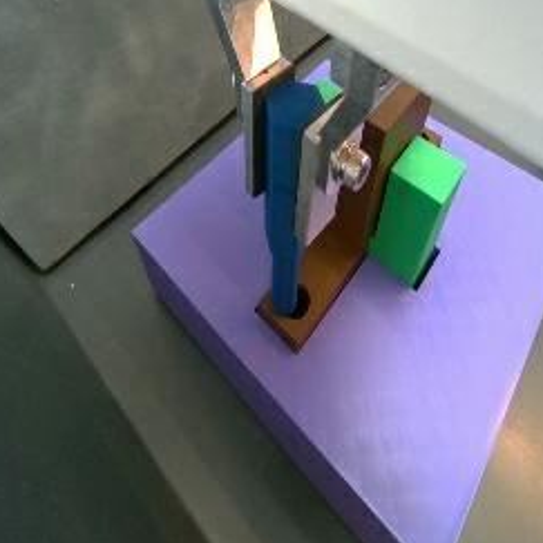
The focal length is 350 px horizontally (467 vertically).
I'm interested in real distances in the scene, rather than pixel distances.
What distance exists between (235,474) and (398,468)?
10.1 cm

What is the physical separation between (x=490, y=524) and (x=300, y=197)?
0.194 meters

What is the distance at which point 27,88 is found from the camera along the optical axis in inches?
11.07

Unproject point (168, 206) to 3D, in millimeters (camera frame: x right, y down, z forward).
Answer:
(-75, -35, 254)

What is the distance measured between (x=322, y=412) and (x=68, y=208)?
252 mm

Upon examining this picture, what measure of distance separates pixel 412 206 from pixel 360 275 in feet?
0.158

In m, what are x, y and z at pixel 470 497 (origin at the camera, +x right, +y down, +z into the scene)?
(0.093, 0.079, 0.164)

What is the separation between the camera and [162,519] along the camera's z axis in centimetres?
18.4

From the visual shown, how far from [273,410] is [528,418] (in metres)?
0.174

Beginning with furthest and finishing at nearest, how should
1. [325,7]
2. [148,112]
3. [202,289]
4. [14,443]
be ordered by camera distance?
[148,112]
[202,289]
[14,443]
[325,7]

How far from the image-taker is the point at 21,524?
11.1cm

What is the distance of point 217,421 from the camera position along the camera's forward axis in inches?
9.28

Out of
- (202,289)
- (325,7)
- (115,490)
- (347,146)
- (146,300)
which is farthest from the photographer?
(146,300)

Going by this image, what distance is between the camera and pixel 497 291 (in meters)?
0.217

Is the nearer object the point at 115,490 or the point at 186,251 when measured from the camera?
the point at 115,490

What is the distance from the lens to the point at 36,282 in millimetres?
281

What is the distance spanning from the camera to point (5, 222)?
0.900ft

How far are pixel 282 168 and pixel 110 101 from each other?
0.854 feet

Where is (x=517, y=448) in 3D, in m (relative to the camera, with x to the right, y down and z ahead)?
(0.158, 0.085, 0.226)

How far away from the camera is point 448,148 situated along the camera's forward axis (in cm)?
28.0

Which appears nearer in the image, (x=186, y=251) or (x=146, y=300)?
(x=186, y=251)

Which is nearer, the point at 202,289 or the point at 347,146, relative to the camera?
the point at 347,146

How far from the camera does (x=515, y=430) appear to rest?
23.1cm
